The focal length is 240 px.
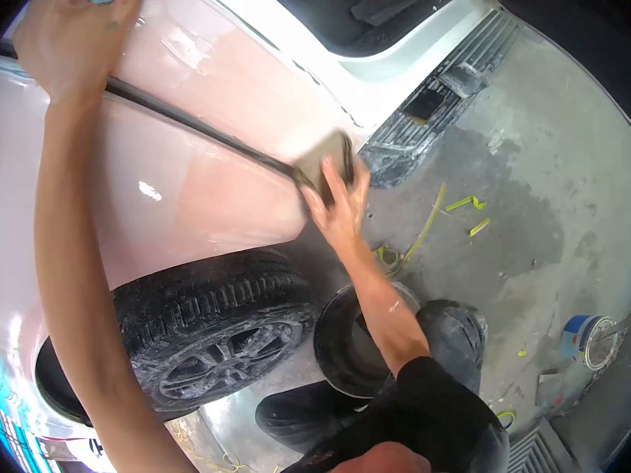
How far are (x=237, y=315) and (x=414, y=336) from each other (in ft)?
1.099

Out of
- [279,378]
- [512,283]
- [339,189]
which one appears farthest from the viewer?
[279,378]

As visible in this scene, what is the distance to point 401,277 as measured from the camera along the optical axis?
802mm

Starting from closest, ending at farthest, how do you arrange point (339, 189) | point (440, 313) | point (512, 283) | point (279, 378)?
point (339, 189) → point (440, 313) → point (512, 283) → point (279, 378)

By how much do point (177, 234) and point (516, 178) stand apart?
102.2 cm

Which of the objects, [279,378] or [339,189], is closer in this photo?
[339,189]

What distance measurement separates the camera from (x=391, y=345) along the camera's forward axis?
1.191 ft

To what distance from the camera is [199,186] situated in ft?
0.781

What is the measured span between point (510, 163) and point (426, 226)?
44.6 cm

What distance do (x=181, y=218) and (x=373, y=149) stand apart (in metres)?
0.461

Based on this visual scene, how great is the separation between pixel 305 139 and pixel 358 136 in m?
0.140

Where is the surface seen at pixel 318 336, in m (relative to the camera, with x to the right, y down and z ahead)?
(0.009, 0.259, 0.588)

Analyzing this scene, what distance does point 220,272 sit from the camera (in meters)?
0.475

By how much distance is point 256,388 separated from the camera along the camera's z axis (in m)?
1.003

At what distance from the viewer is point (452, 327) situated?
36.8 centimetres

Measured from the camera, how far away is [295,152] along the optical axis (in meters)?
0.295

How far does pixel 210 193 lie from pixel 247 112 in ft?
0.324

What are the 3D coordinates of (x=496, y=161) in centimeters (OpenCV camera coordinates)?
(69.8, -29.3, 70.8)

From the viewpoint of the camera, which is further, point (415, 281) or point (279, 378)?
point (279, 378)

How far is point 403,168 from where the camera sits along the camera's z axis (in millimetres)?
517

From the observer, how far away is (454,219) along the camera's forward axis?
75.8 cm

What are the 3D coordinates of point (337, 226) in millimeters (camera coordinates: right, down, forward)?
(33, -15, 360)

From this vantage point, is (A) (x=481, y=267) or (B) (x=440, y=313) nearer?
(B) (x=440, y=313)
